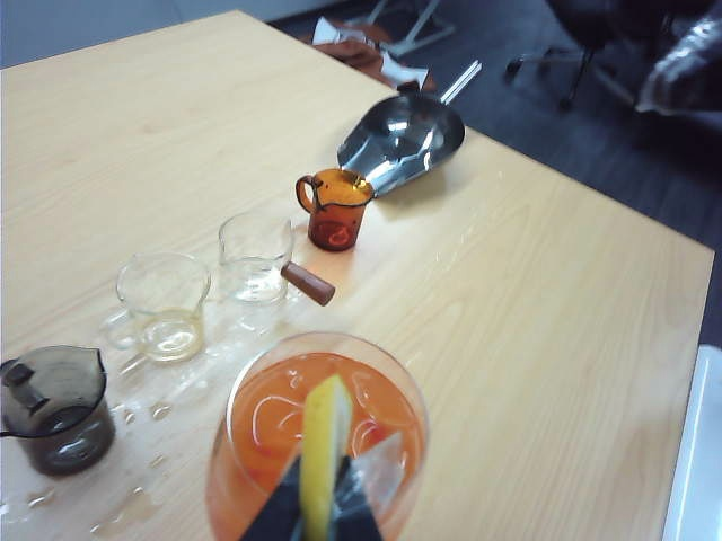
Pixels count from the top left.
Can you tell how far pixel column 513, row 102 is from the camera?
The depth is 2.659 m.

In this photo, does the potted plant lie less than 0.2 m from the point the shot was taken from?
There isn't a potted plant in this view.

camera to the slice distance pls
Estimated at 0.092 m.

